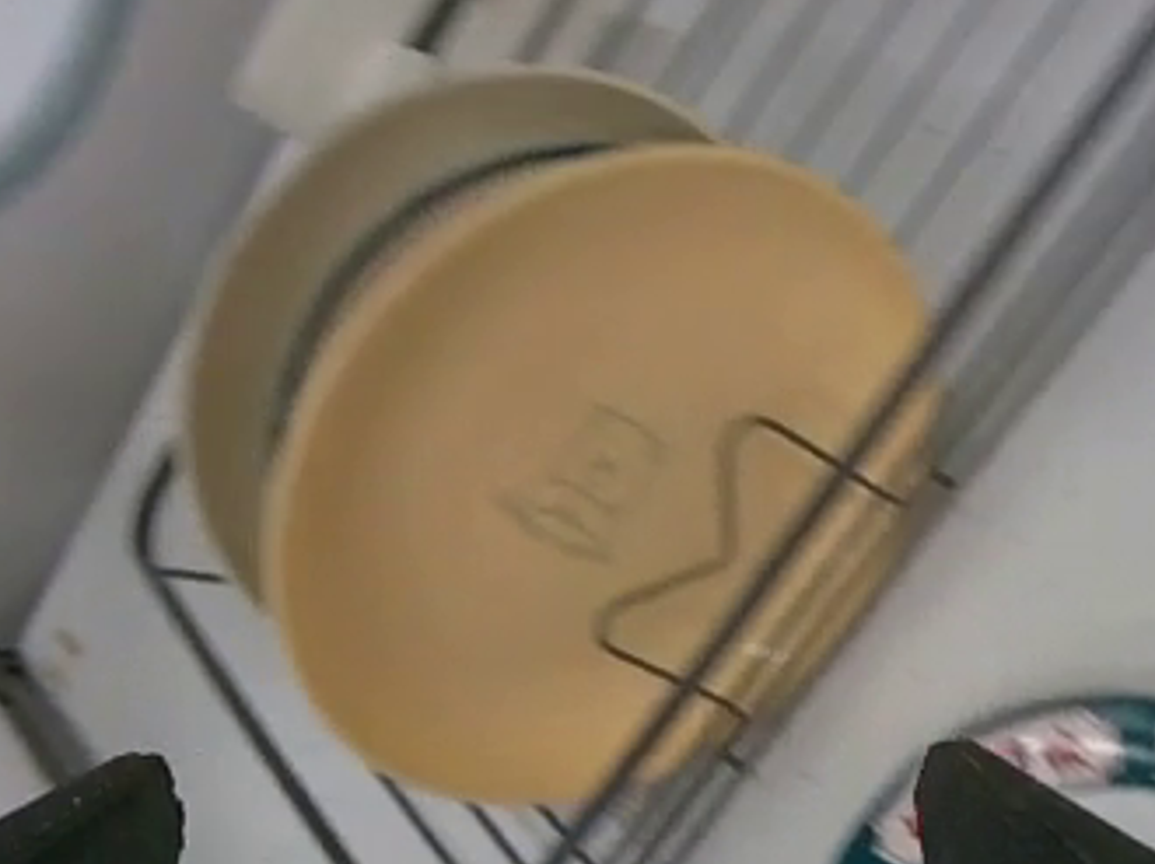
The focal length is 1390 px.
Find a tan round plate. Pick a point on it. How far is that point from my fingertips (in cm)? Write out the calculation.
Where the fingertips would meet: at (546, 777), depth ≈ 14.9 cm
Tan round plate: at (512, 466), depth ≈ 34.8 cm
Ahead = object depth − fingertip depth = 34.8 − 14.9 = 19.9 cm
Right of the fingertips ≈ -1.5 cm
Down from the fingertips ≈ -5.2 cm
Straight-line distance = √(ahead² + right² + down²) = √(19.9² + (-1.5)² + (-5.2)²) = 20.6 cm
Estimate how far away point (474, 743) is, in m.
0.39
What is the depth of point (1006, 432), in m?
0.43
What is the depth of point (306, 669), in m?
0.35
